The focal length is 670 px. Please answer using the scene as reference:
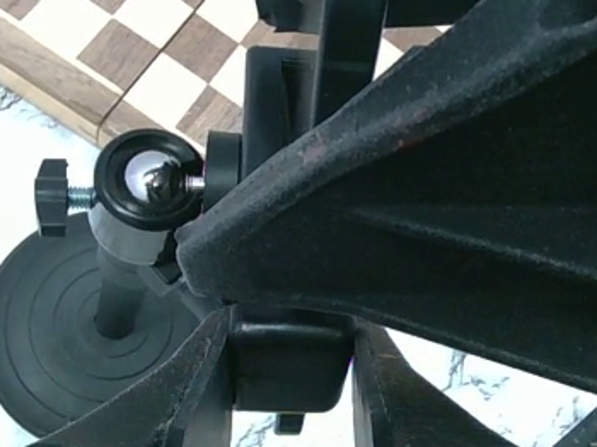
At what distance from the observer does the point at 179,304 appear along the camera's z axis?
316 millimetres

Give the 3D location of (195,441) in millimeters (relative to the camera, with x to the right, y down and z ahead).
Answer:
(-14, 31, 93)

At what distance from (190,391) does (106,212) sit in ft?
0.226

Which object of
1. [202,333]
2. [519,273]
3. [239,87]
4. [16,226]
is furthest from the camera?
[239,87]

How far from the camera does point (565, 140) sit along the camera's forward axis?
0.078m

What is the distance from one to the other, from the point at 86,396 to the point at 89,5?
18.8 cm

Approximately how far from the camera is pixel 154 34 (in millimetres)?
342

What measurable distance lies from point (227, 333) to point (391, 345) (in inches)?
1.23

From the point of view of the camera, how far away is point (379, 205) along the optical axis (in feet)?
0.301

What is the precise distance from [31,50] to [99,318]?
0.131 metres

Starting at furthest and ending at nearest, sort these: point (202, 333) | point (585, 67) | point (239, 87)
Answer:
point (239, 87) → point (202, 333) → point (585, 67)

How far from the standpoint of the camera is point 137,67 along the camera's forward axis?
333 millimetres

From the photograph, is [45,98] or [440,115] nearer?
[440,115]

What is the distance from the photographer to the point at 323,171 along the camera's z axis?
8.7 cm

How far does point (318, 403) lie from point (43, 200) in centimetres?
7.7

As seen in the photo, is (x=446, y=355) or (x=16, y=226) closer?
(x=16, y=226)

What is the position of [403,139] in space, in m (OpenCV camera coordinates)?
(0.012, -0.010, 0.076)

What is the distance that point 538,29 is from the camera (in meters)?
0.061

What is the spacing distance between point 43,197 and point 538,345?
0.113m

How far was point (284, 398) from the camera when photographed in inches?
5.36

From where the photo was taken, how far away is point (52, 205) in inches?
6.13

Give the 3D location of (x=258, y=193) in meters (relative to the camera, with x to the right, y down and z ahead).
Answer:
(-0.006, -0.004, 0.096)

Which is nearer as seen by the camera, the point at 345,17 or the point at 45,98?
the point at 345,17
